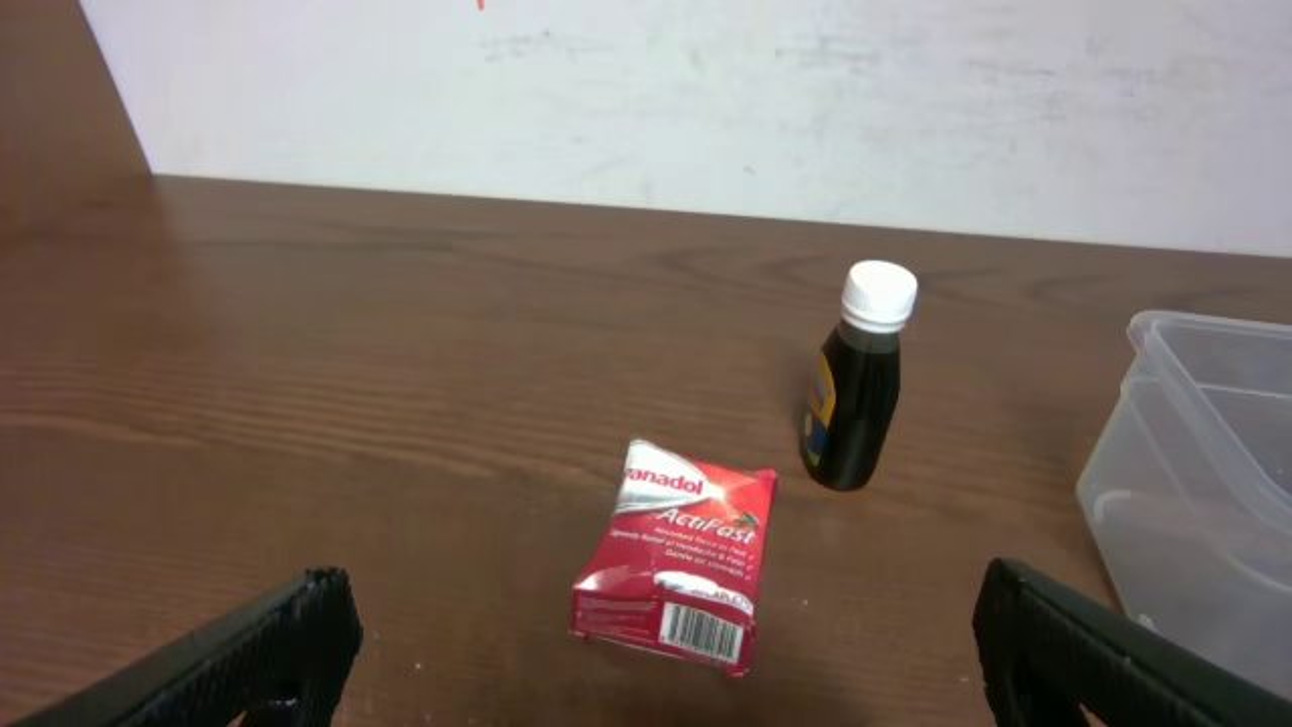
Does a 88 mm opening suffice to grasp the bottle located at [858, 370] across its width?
yes
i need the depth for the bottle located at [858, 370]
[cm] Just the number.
28.7
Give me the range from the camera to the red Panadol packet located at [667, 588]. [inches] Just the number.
9.5
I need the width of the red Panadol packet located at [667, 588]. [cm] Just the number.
6.1
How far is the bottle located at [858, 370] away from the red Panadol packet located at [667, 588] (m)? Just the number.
0.125
